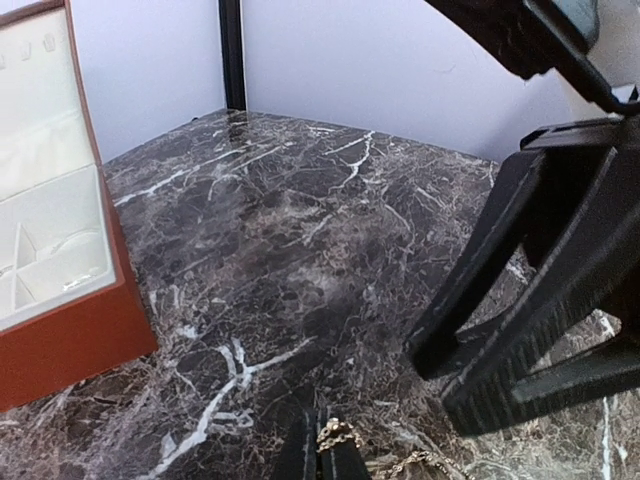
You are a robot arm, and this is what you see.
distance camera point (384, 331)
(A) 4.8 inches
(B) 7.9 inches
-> B
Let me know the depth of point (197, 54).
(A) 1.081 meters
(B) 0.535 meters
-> B
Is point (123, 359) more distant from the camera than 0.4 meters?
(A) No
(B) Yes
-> A
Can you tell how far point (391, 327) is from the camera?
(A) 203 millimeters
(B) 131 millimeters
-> A
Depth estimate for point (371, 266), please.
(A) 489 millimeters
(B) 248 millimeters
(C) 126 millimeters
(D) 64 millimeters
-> B
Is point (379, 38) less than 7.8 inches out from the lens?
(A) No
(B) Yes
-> A
